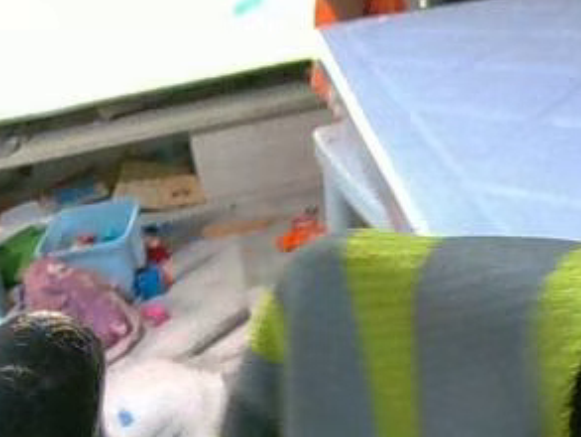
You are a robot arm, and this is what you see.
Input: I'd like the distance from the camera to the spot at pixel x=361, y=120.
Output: 59.8 cm
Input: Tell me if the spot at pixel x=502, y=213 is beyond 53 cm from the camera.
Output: No
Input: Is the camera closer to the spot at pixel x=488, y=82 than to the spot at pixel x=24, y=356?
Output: No
